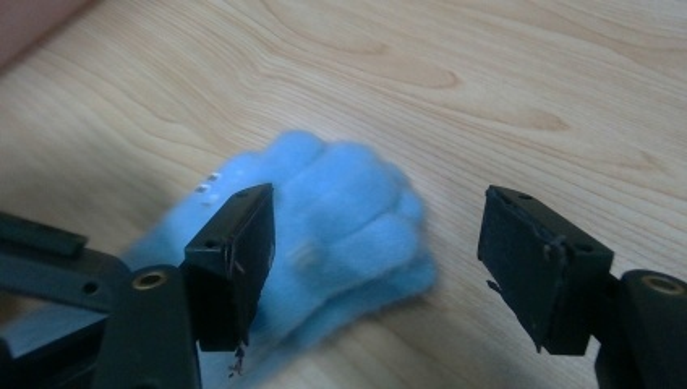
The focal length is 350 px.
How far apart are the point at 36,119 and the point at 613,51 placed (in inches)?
11.89

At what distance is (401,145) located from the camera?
0.512 ft

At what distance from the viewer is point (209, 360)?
9.1 centimetres

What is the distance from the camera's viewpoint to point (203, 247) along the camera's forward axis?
0.068m

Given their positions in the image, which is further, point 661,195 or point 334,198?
point 661,195

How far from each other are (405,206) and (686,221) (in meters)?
0.103

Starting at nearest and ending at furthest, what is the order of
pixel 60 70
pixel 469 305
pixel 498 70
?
1. pixel 469 305
2. pixel 498 70
3. pixel 60 70

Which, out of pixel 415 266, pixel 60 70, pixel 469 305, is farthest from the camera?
pixel 60 70

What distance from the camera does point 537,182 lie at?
5.48 inches

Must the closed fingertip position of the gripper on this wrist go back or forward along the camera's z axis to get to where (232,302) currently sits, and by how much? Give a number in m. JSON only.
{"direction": "back", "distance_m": 0.044}

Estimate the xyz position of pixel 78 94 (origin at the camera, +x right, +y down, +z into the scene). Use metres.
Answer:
(-0.153, -0.057, 0.202)

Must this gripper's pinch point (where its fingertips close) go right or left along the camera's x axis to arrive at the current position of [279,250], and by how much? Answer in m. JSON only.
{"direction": "left", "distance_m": 0.027}

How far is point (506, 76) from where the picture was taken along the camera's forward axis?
164 mm

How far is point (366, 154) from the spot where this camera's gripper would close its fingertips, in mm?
26

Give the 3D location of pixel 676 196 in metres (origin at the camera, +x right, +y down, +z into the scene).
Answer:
(0.123, 0.001, 0.129)

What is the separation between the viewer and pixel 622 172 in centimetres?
13.6

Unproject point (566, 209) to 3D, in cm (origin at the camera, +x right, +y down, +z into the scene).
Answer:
(8.5, 0.6, 13.3)

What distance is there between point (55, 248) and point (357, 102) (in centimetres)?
12.8

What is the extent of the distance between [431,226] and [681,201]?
0.090 metres

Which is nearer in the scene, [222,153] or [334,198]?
[334,198]

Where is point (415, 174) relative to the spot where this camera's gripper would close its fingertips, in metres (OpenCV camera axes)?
(0.022, -0.015, 0.036)

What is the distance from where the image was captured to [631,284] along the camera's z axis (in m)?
0.063

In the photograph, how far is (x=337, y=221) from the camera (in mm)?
103

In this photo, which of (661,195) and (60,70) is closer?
(661,195)

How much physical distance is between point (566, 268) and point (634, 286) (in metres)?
0.011

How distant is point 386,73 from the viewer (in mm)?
175

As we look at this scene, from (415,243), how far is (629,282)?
0.157 feet
